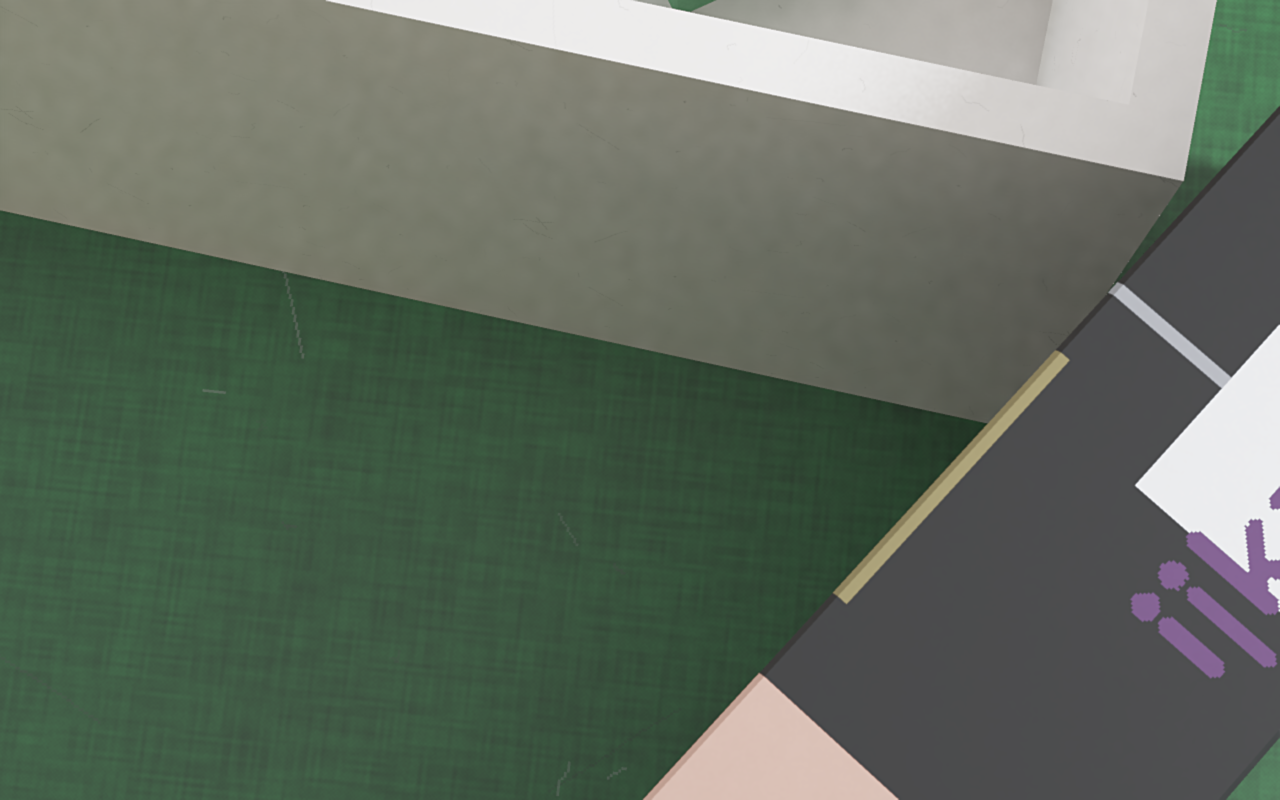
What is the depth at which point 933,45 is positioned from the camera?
0.552m

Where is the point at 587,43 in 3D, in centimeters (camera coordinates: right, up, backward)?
(-0.8, 5.2, -37.5)

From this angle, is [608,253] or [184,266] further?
[184,266]

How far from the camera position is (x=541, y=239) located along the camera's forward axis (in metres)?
0.476

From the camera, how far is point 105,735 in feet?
1.712

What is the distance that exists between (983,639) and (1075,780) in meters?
0.021

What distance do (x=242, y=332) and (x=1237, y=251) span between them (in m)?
0.261

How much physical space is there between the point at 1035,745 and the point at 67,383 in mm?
279

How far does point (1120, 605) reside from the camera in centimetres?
32.6

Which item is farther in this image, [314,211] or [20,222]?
[20,222]

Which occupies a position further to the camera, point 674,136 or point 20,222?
point 20,222

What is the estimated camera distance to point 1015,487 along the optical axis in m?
0.330

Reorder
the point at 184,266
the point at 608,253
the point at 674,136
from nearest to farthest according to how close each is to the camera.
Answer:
1. the point at 674,136
2. the point at 608,253
3. the point at 184,266

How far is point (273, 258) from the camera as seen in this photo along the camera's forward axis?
53.5 centimetres

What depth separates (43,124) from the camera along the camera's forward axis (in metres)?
0.475

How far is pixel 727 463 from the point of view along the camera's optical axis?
1.754 ft

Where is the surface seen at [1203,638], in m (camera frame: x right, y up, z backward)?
(0.072, -0.030, -0.325)

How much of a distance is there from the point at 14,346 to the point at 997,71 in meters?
0.218

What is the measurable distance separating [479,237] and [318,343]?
7.0 cm

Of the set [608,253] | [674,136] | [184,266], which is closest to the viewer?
[674,136]

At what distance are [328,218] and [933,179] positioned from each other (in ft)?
0.477

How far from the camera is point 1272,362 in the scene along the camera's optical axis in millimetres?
333

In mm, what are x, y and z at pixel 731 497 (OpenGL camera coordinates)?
(19, -20, -533)
